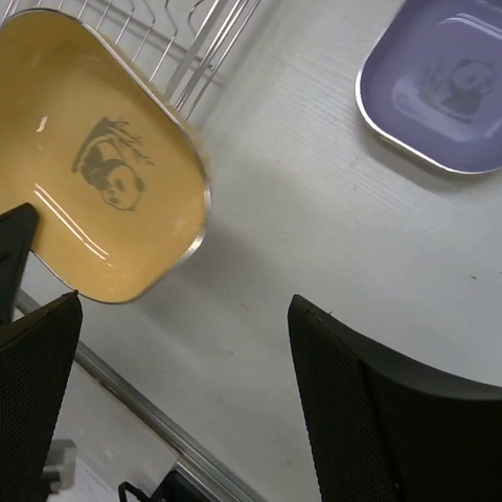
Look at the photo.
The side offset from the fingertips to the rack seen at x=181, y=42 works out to 0.7 in to the left.
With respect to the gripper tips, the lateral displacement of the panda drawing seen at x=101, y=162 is 2.2 in to the left.
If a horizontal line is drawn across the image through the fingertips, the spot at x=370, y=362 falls below it.
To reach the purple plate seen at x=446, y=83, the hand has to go right.
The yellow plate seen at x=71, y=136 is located 6.2 in from the end effector's fingertips.
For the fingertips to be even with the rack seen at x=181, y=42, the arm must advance 14.9 in.
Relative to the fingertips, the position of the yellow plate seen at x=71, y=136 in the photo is higher.
